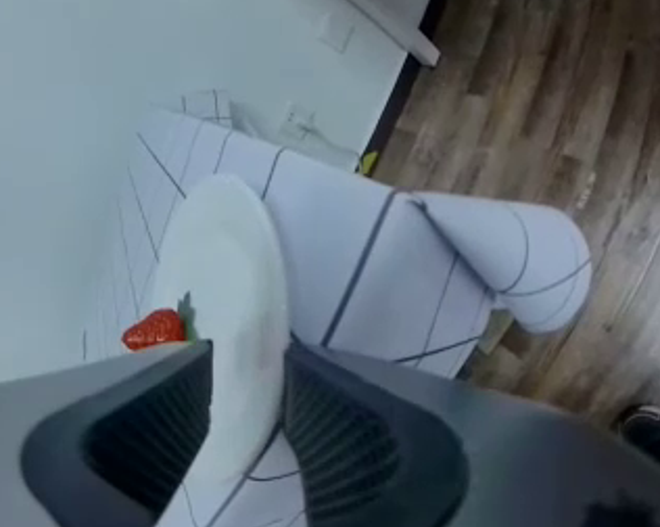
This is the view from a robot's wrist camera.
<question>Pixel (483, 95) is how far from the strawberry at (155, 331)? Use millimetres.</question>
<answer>932 mm</answer>
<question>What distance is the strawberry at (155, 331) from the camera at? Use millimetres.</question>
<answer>147 mm</answer>
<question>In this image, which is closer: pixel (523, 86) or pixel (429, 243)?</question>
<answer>Pixel (429, 243)</answer>
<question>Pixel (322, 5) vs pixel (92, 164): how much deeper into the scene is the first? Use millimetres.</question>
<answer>107 mm</answer>
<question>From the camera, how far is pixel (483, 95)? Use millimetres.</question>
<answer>765 mm</answer>
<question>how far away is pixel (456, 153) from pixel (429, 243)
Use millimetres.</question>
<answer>826 mm</answer>
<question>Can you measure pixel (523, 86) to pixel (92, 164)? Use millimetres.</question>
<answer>1045 mm</answer>
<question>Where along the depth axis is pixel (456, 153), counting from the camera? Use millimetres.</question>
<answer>824 mm</answer>
